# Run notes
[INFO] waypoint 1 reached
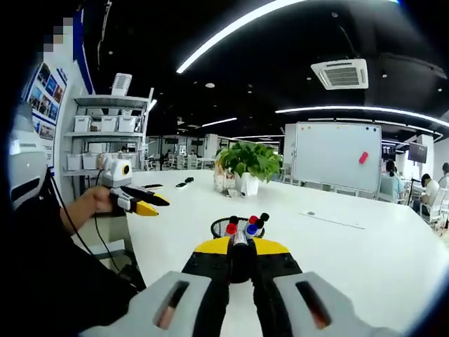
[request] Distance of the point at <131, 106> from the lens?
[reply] 201 centimetres.
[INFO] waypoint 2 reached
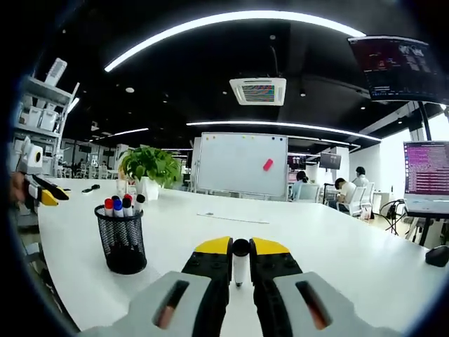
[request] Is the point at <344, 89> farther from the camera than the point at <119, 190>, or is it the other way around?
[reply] The point at <344, 89>.
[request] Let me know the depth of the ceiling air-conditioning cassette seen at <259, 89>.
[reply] 236 centimetres.
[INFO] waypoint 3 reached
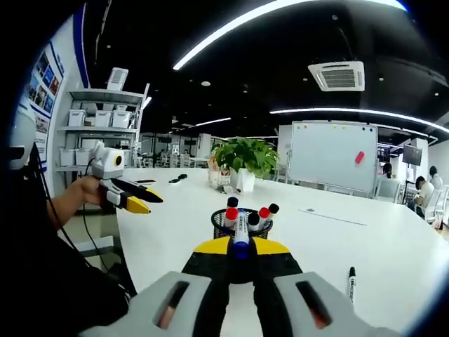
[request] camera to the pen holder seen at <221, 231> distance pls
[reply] 18 centimetres.
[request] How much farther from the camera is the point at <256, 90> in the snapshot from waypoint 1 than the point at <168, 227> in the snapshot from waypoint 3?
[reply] 298 centimetres.
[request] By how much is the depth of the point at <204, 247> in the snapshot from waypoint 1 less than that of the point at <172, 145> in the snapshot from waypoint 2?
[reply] 509 centimetres.
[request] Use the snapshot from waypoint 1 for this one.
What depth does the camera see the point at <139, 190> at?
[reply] 32 centimetres.
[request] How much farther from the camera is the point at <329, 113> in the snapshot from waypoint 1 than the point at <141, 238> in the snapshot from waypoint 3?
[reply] 344 centimetres.
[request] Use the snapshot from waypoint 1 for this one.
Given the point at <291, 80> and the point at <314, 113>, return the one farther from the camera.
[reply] The point at <314, 113>.
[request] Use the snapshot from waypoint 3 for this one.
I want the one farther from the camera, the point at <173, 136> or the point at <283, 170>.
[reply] The point at <173, 136>.
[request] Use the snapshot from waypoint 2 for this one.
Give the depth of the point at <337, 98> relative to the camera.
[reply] 243 centimetres.
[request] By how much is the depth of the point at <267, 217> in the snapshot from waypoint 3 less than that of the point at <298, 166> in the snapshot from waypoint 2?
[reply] 308 centimetres.
